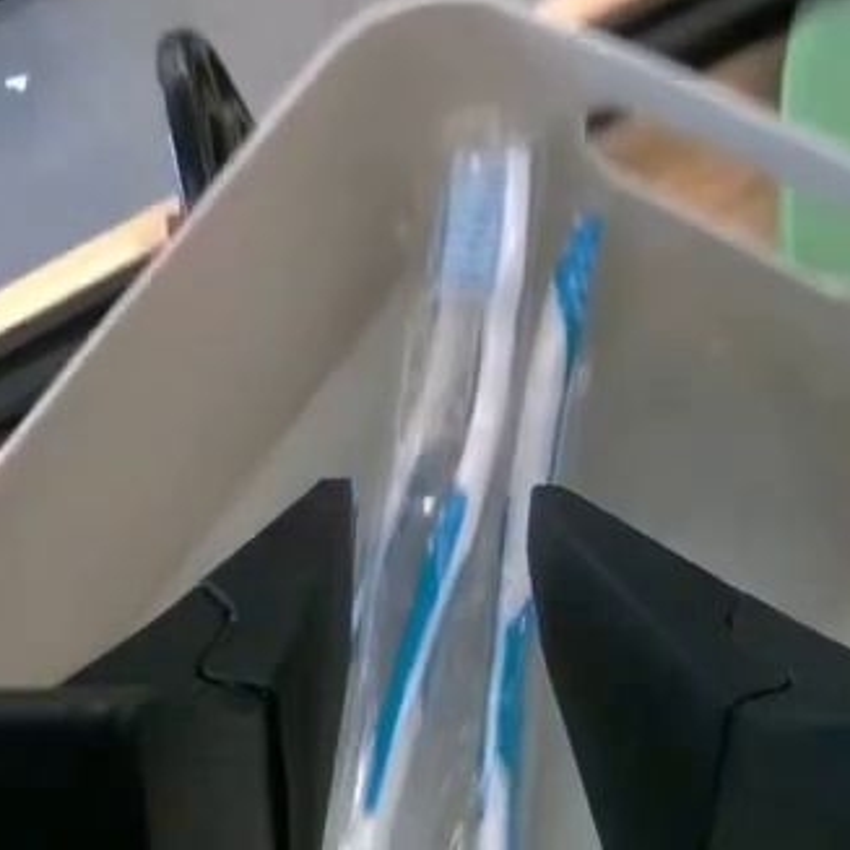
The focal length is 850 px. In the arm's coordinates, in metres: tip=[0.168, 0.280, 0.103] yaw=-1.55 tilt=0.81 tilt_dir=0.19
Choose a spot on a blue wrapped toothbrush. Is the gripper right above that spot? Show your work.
Blue wrapped toothbrush: pixel (443, 474)
Spot straight below the gripper: (469, 614)
Gap right in the image ≈ -0.003 m
Gap up in the image ≈ 0.026 m
Image right, in the arm's axes = (cos(yaw), sin(yaw)) = (cos(-1.55), sin(-1.55)) = (0.021, -1.000)
Image up, in the arm's axes = (-sin(yaw), cos(yaw)) = (1.000, 0.021)
Move = gap right × image right + gap up × image up = -0.003 × (0.021, -1.000) + 0.026 × (1.000, 0.021) = (0.026, 0.004) m
Target = tip + move = (0.168, 0.280) + (0.026, 0.004) = (0.194, 0.284) m
Distance to move = √(0.026² + 0.004²) = 0.026 m
Lined up (within 0.02 m)? 0.026 ≥ 0.02, so no
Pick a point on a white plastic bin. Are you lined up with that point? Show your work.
White plastic bin: pixel (827, 474)
Spot straight below the gripper: (469, 614)
Gap right in the image ≈ 0.077 m
Gap up in the image ≈ 0.031 m
Image right, in the arm's axes = (cos(yaw), sin(yaw)) = (cos(-1.55), sin(-1.55)) = (0.021, -1.000)
Image up, in the arm's axes = (-sin(yaw), cos(yaw)) = (1.000, 0.021)
Move = gap right × image right + gap up × image up = 0.077 × (0.021, -1.000) + 0.031 × (1.000, 0.021) = (0.033, -0.076) m
Target = tip + move = (0.168, 0.280) + (0.033, -0.076) = (0.201, 0.204) m
Distance to move = √(0.033² + (-0.076)²) = 0.083 m
Lined up (within 0.02 m)? 0.083 ≥ 0.02, so no
